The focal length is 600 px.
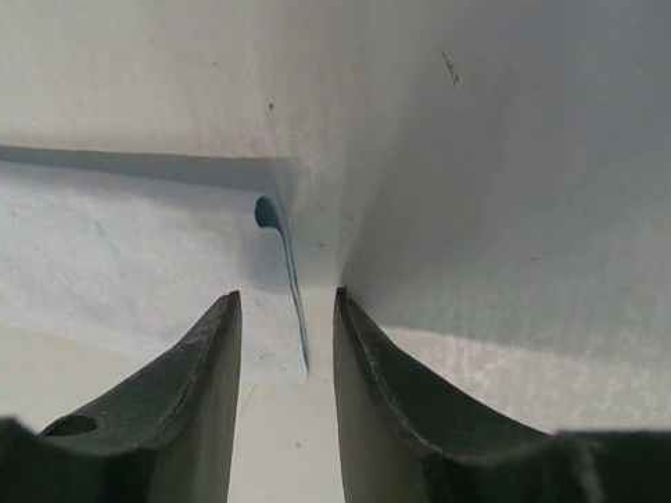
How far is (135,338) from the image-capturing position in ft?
0.633

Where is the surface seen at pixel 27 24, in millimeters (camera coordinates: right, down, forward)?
(-76, -56, 140)

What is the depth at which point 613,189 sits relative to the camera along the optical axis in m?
0.113

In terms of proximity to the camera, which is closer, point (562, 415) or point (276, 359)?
point (562, 415)

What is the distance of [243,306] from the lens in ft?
0.541

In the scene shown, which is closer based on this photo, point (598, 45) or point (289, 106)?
point (598, 45)

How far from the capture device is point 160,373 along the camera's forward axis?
0.306 ft

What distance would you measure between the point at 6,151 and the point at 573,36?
0.497ft

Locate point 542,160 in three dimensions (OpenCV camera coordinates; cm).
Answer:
(3.9, -1.7, 11.5)

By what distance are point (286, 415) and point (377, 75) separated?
11.1 cm

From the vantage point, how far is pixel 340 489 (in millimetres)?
195

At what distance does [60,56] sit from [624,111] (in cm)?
12.6

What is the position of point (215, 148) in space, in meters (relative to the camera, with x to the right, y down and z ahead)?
(-0.029, -0.024, 0.140)

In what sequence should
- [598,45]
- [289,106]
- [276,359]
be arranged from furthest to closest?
[276,359] → [289,106] → [598,45]

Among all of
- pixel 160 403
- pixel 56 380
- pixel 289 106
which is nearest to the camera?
pixel 160 403

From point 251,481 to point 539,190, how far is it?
0.150 meters

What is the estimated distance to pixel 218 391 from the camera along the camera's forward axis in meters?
0.100

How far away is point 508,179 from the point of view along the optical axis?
0.391 ft

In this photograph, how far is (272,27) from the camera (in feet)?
0.391

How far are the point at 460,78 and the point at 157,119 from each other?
73 mm

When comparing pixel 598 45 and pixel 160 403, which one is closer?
pixel 160 403

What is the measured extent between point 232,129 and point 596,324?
9.0 cm

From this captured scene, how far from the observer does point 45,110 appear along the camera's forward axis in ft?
0.502
